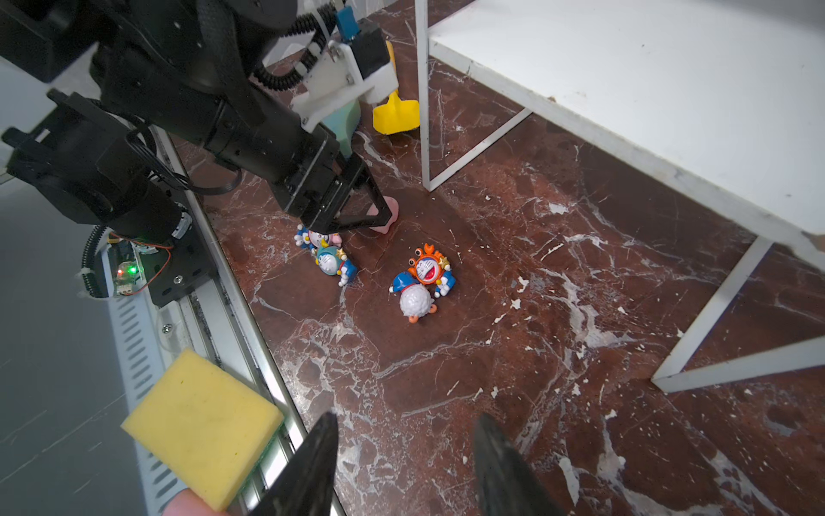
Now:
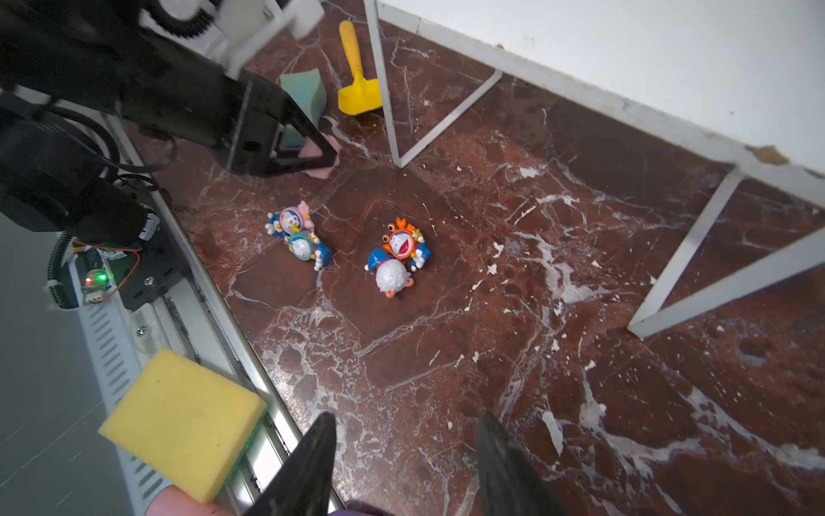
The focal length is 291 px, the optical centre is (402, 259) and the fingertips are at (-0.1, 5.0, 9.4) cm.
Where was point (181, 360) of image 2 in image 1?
[204, 362]
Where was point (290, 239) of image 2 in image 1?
[317, 253]
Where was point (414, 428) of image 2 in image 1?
[429, 458]
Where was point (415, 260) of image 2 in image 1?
[439, 287]
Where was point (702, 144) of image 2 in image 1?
[757, 223]
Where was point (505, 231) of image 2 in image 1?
[530, 266]
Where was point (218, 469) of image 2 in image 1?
[234, 479]
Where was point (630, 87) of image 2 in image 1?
[684, 156]
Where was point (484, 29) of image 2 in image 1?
[535, 79]
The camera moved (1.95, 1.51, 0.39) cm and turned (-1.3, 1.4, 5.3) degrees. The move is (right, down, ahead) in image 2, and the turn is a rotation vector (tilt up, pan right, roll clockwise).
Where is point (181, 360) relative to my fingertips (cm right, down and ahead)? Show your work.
Same point in image 1: (204, 362)
Lens distortion: small
Without the rotation = (204, 362) rotated by (1.3, -1.4, -5.3) degrees = (205, 375)
Disparity in x = 205 - 181 = 24 px
Pixels from centre = 205 - 402 = -197 px
Depth = (focal length · move right - pixels from centre · move ahead) / disparity = (291 · 1.95 - (-197) · 0.39) / 24 = (567.45 - (-76.83)) / 24 = 644.28 / 24 = 26.8 cm
Right of the camera ≈ -20.3 cm
Down from the camera ≈ 8.6 cm
From the fingertips = (right, down, depth) - fingertips = (-20.3, 8.6, 26.8) - (-0.1, 5.0, 9.4) = (-20.2, 3.6, 17.4) cm
Is that point where the fingertips would close? no
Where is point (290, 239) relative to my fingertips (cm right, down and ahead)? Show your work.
Same point in image 1: (317, 253)
Lens distortion: small
Without the rotation = (317, 253) rotated by (1.3, -1.4, -5.3) degrees = (309, 255)
Disparity in x = 309 - 290 = 19 px
Pixels from centre = 309 - 402 = -93 px
Depth = (focal length · move right - pixels from centre · move ahead) / disparity = (291 · 1.95 - (-93) · 0.39) / 19 = (567.45 - (-36.27)) / 19 = 603.72 / 19 = 31.8 cm
Right of the camera = (x - centre x) · depth / focal length = (290 - 402) · 31.8 / 291 = -12.2 cm
Down from the camera = (y - centre y) · depth / focal length = (239 - 259) · 31.8 / 291 = -2.2 cm
From the fingertips = (right, down, depth) - fingertips = (-12.2, -2.2, 31.8) - (-0.1, 5.0, 9.4) = (-12.1, -7.2, 22.4) cm
Is that point where the fingertips would close? no
